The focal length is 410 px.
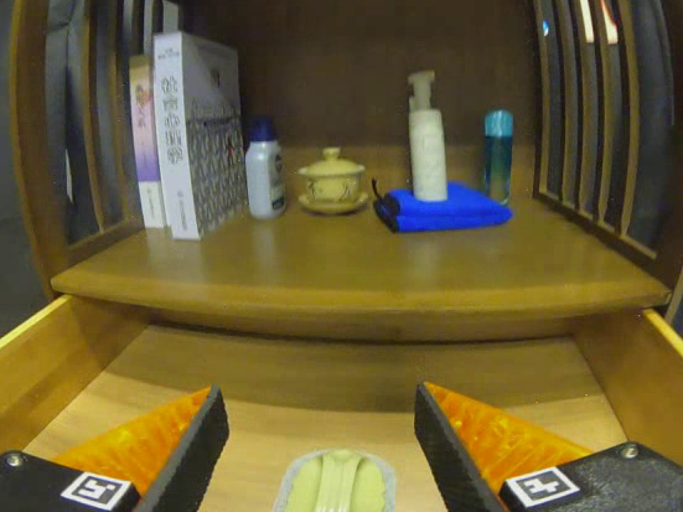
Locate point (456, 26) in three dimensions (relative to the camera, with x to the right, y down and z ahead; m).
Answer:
(0.171, -0.368, 0.474)

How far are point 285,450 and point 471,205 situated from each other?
0.339 m

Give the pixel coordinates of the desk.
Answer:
[356,270]

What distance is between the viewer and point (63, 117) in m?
0.745

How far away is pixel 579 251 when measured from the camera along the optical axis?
0.340m

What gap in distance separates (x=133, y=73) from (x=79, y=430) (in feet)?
1.433

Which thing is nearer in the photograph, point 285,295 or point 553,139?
point 285,295

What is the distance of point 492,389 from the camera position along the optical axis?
32.4 centimetres

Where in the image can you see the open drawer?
[665, 378]

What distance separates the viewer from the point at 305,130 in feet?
1.834

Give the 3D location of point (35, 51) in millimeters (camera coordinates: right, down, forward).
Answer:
(-261, -194, 227)

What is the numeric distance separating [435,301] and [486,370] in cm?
13.7

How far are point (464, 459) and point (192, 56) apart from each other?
1.437 ft

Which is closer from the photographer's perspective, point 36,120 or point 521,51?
point 36,120

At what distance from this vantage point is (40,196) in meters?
0.279

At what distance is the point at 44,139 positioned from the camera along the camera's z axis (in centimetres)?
27.0

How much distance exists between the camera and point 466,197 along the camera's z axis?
46.9 centimetres

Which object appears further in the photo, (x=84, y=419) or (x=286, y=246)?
(x=286, y=246)

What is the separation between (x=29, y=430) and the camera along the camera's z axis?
0.233m
